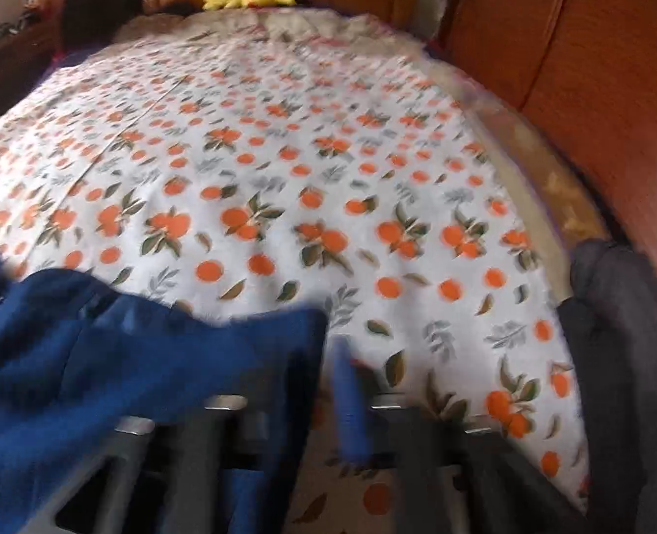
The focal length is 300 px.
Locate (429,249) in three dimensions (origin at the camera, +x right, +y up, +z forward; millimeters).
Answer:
(92, 16, 264)

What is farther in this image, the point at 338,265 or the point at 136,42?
the point at 136,42

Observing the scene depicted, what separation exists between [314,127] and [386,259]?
0.766 feet

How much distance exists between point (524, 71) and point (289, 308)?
92.1cm

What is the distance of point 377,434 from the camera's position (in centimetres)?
6.8

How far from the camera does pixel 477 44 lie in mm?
812

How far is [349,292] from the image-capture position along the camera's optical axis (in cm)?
22.8

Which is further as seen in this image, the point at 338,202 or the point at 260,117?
the point at 260,117

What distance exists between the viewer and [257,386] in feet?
0.309

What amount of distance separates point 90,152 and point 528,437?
0.564 meters

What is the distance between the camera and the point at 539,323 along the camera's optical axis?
211 millimetres

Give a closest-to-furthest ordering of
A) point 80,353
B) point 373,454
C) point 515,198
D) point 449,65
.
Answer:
point 373,454, point 80,353, point 515,198, point 449,65

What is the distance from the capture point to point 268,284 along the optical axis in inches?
8.65

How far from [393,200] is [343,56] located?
24.55 inches

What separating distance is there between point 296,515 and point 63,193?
38.9cm

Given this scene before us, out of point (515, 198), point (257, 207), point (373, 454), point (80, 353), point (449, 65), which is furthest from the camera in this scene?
point (449, 65)

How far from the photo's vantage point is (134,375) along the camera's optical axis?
0.474 ft

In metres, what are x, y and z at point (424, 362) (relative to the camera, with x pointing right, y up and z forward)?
(0.069, -0.068, 0.199)

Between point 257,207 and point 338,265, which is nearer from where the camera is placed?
point 338,265

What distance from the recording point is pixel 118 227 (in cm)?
23.0

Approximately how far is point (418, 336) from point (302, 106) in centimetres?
37.9

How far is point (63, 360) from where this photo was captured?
126 mm

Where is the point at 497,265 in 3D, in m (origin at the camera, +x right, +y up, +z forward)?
(0.158, 0.001, 0.250)
